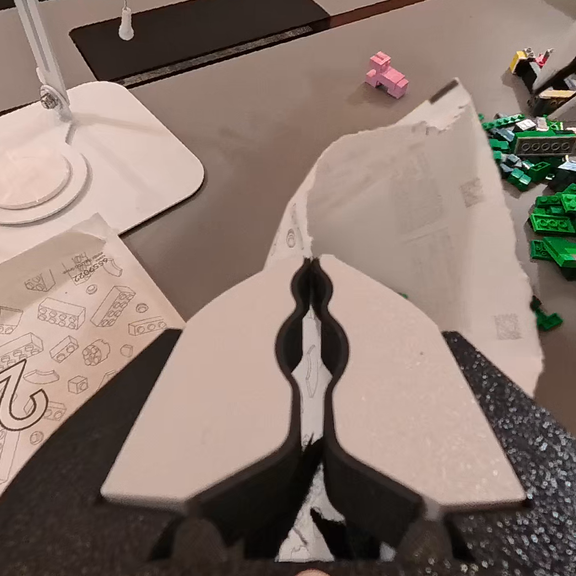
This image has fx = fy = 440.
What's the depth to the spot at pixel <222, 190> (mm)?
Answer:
approx. 353 mm
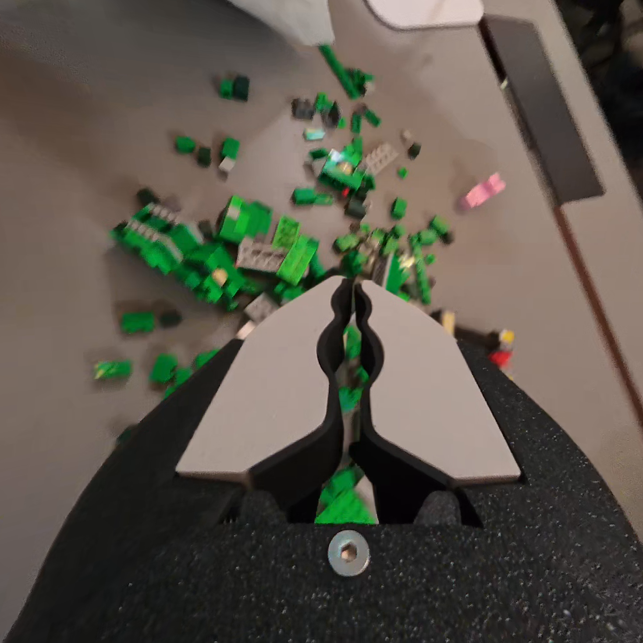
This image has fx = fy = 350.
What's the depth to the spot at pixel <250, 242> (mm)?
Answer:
approx. 247 mm
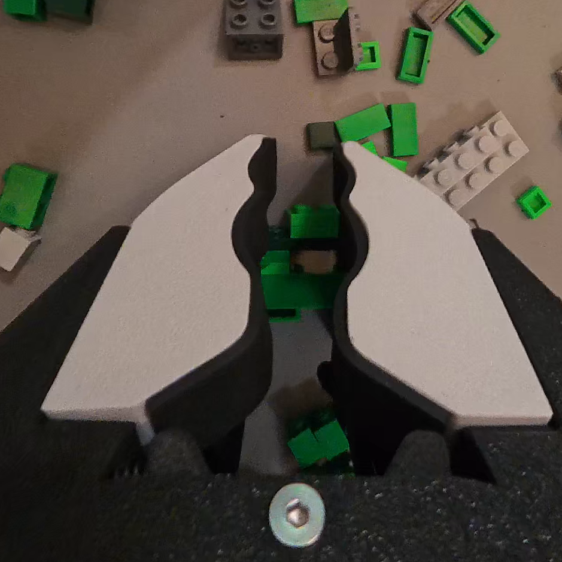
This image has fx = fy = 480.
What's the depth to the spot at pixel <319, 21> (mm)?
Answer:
approx. 129 mm
